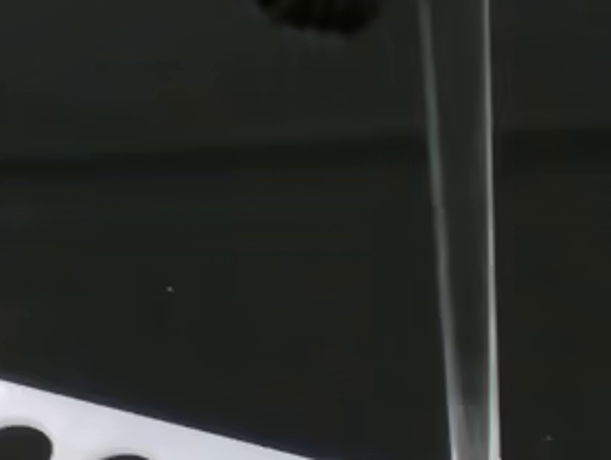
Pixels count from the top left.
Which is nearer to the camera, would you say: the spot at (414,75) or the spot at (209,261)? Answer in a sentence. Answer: Out of the spot at (414,75) and the spot at (209,261), closest to the camera is the spot at (209,261).
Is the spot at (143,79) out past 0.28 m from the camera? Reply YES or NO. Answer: YES
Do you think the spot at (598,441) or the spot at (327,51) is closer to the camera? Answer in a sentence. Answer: Comparing the spot at (598,441) and the spot at (327,51), the smaller distance from the camera belongs to the spot at (598,441).
